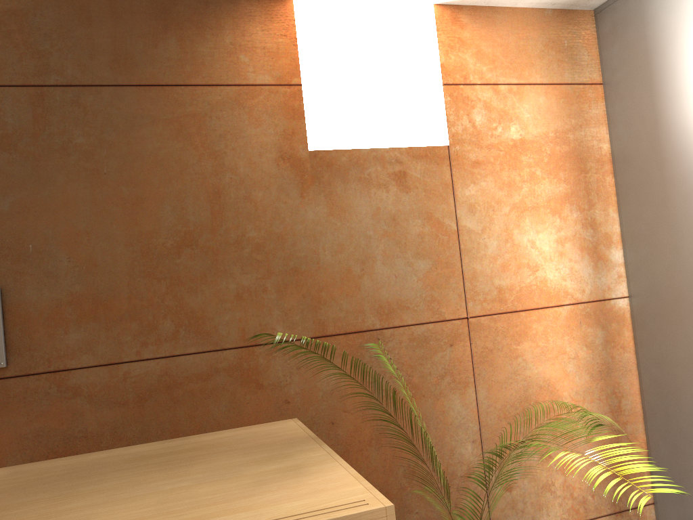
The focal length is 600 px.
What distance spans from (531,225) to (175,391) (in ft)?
5.21

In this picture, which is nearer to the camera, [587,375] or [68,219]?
[68,219]

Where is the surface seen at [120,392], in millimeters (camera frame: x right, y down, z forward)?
(-775, 454, 2061)

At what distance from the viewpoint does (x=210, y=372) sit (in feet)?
7.05

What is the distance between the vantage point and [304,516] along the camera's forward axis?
4.13ft

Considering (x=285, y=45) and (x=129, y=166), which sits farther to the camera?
(x=285, y=45)

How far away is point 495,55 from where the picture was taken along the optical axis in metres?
2.58

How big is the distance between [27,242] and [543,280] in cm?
200

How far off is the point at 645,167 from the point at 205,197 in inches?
71.4

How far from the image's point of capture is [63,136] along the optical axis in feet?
6.77

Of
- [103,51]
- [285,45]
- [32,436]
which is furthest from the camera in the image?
[285,45]

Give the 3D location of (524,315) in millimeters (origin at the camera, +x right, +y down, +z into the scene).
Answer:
(752, 233, 2532)

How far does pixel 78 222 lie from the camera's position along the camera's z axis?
206 cm

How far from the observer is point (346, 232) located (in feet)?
7.65

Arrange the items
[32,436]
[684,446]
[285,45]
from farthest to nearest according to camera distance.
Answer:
[684,446] > [285,45] > [32,436]

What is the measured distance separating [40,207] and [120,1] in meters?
0.79

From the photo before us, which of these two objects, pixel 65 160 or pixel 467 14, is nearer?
pixel 65 160

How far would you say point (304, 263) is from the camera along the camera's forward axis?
2275mm

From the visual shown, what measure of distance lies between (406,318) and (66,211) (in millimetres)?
1300

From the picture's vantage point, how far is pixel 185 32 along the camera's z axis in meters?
2.21

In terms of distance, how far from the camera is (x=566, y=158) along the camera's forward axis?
2.65 metres

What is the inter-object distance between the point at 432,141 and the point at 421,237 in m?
0.49

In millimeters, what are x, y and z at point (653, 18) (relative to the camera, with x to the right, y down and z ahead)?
(1238, -974, 2422)
